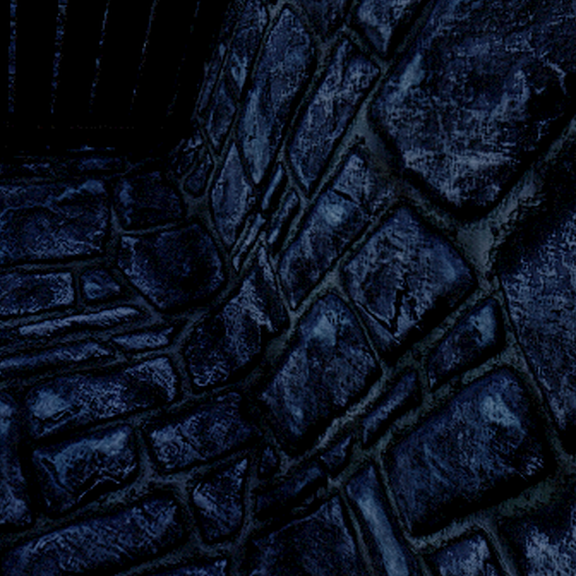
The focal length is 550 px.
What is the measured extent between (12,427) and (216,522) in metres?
1.36

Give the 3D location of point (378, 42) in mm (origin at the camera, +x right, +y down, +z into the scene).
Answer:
(422, -1152, 2386)

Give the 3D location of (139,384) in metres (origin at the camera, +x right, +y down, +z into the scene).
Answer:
(-1.00, 0.62, 3.97)

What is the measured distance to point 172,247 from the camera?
4563 millimetres

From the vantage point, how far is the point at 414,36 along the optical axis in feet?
7.18

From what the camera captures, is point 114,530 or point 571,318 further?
point 114,530

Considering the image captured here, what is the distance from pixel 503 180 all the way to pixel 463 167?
7.7 inches

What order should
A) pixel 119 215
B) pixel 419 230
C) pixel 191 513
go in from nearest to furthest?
1. pixel 419 230
2. pixel 191 513
3. pixel 119 215

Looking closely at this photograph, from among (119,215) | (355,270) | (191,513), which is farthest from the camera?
(119,215)

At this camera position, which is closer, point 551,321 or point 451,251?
point 551,321

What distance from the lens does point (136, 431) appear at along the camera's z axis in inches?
150

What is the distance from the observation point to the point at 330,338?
315 centimetres

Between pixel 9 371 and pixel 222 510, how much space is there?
1.60 metres

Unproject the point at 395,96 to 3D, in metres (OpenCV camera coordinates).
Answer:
(0.49, -0.87, 2.36)

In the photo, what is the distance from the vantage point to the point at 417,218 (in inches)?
93.4

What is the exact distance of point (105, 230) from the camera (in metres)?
4.49

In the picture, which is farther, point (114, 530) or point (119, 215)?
point (119, 215)

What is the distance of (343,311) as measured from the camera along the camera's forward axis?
2986 mm

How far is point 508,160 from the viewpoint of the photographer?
1.91 metres

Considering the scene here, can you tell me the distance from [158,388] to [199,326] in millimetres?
530

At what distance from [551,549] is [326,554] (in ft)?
5.49

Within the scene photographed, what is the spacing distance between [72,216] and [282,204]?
199cm

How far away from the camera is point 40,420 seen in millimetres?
3642
